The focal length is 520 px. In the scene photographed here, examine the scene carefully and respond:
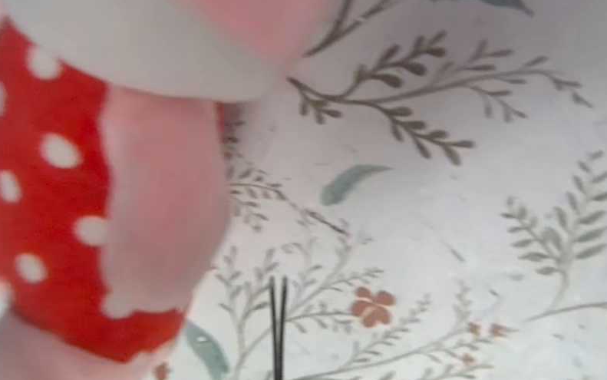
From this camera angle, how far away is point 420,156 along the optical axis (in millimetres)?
157

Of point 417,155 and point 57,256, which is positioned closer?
point 57,256

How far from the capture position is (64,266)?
12.3 centimetres

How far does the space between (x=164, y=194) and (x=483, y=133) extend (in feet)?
0.303

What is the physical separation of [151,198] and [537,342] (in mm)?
120

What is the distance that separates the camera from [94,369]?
5.02 inches

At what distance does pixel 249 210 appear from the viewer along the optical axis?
178 mm

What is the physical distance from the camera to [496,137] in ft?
0.490

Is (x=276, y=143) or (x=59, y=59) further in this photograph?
(x=276, y=143)

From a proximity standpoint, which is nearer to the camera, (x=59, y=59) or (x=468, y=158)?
(x=59, y=59)

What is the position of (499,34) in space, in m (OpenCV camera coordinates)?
(0.054, -0.041, 0.143)

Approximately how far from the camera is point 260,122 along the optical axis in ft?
0.556

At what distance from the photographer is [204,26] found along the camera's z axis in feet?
0.283

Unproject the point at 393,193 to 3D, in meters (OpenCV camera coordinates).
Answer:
(0.027, 0.000, 0.162)

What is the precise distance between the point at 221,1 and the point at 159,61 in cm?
1.9

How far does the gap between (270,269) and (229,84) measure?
0.094 m

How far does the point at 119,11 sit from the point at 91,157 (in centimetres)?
3.6

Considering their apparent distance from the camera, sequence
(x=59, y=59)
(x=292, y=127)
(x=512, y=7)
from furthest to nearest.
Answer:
(x=292, y=127) > (x=512, y=7) > (x=59, y=59)

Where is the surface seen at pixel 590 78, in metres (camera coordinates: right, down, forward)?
(0.076, -0.028, 0.139)

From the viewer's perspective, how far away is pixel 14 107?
4.54 inches

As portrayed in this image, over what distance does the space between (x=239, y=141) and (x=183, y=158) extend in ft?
0.214

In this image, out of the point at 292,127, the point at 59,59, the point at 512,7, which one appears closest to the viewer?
the point at 59,59

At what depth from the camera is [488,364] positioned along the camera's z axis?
0.165 metres
